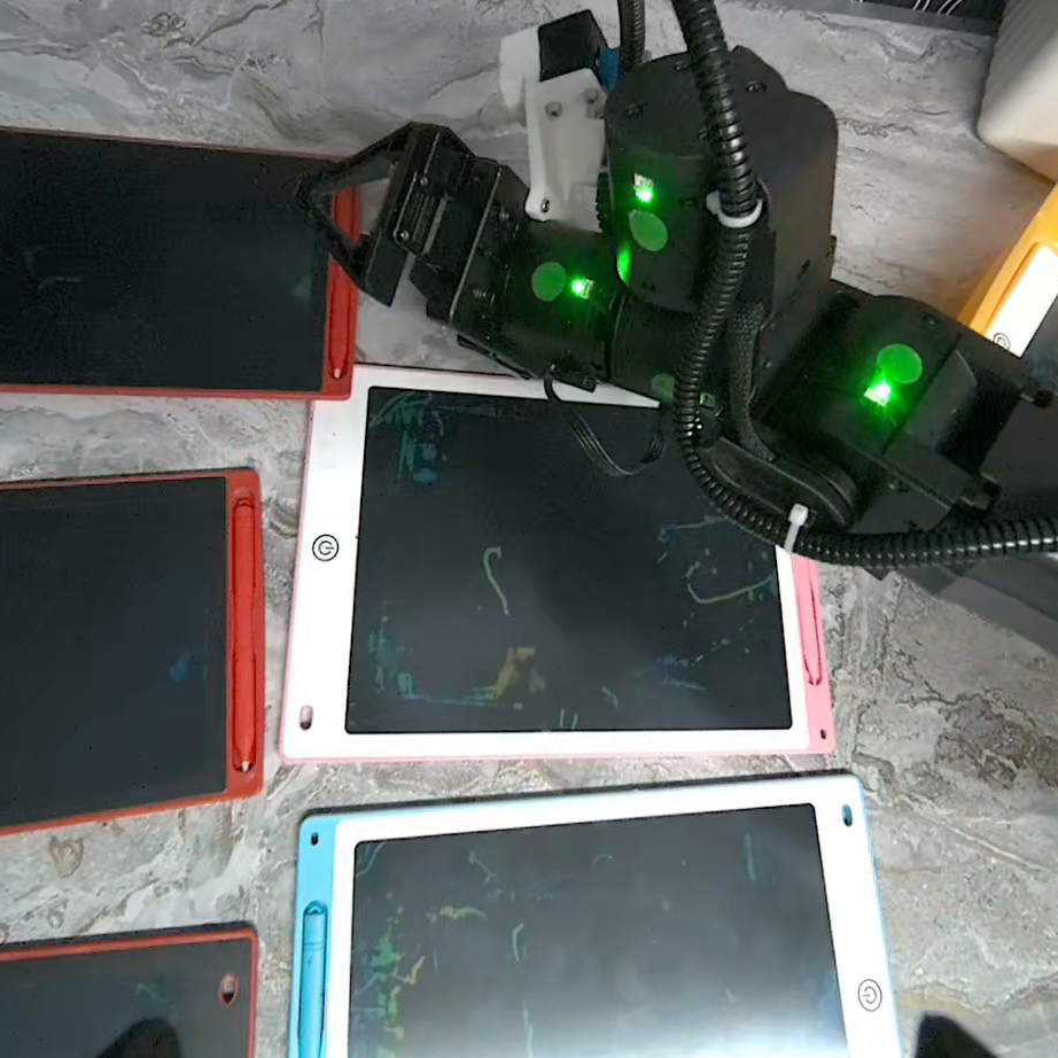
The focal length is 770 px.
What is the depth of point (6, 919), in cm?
33.5
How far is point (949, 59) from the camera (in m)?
0.605
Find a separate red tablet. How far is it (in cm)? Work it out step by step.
Position in the image: (100, 264)
Endpoints: (110, 391), (127, 139)
Size in the image = √((127 - 110)² + (391 - 139)²) = 253 px
Real size ≈ 14.2 cm
Distance = focal length × real size / size in the image = 770 × 14.2 / 253 = 43.2 cm
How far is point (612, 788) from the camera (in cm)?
39.1
